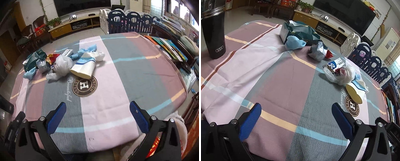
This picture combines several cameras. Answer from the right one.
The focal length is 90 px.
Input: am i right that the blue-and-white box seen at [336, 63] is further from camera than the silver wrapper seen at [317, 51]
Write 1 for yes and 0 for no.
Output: 1
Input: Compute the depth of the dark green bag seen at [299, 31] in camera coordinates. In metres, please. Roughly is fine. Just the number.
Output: 0.30
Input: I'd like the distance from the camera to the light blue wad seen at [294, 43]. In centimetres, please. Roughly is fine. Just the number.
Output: 26
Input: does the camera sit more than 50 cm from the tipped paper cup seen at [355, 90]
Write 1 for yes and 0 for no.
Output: 0
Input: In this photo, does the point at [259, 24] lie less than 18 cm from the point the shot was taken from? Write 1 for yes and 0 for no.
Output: 0
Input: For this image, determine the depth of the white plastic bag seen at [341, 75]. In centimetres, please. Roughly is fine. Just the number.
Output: 26
